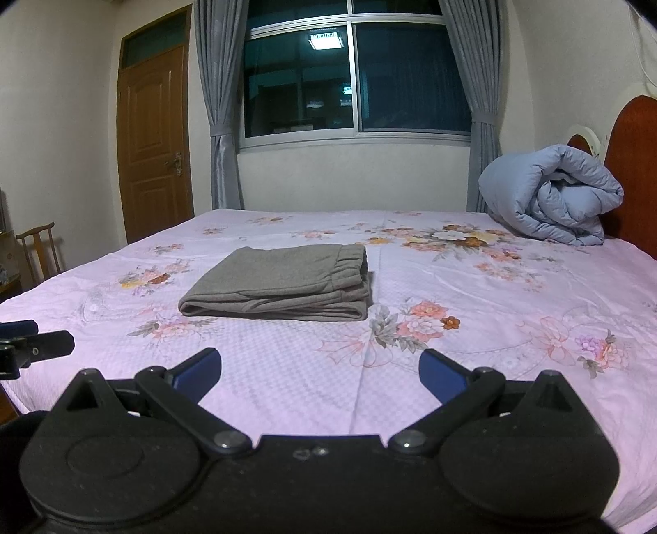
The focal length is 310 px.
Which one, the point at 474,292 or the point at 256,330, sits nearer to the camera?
the point at 256,330

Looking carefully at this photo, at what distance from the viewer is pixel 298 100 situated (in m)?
1.819

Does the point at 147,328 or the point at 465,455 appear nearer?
the point at 465,455

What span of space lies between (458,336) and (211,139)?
198.4 cm

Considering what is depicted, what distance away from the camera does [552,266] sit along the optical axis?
0.599 meters

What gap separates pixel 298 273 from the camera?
49.1cm

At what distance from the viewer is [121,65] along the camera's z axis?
176.2 cm

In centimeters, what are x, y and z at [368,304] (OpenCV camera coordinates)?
(7.1, 3.8, 47.7)

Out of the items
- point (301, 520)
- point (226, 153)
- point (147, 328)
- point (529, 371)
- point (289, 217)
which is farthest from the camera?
point (226, 153)

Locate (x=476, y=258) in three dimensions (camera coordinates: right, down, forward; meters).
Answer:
(0.366, -0.052, 0.670)

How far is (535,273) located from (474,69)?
1.568m

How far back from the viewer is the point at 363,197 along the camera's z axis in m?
1.890

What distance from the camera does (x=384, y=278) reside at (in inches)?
22.58

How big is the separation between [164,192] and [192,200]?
288 millimetres

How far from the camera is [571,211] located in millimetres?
757

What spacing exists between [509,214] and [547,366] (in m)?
0.773

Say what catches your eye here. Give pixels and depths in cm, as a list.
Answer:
- quilt (550, 197): 76.9 cm

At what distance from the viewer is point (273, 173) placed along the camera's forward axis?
1.947 meters
